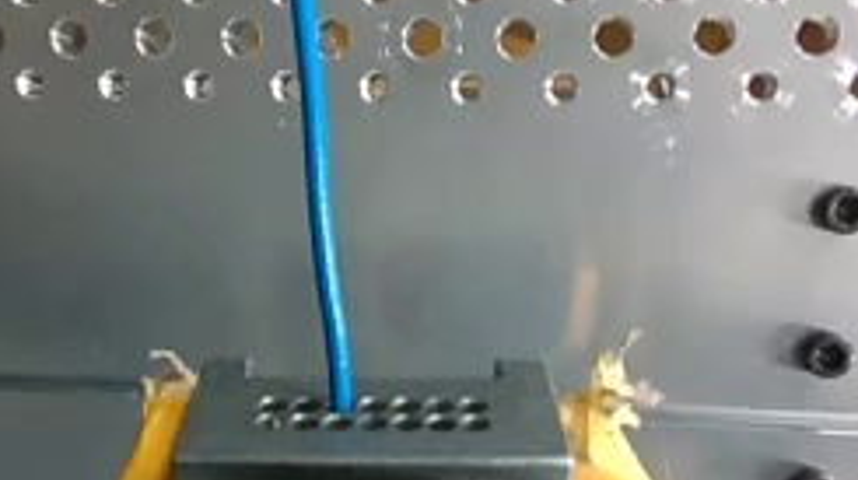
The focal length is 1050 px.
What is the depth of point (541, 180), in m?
0.230
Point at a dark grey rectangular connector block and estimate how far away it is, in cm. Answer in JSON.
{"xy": [446, 453], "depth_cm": 11.0}
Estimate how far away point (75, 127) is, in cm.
24.5
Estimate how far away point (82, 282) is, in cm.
25.2
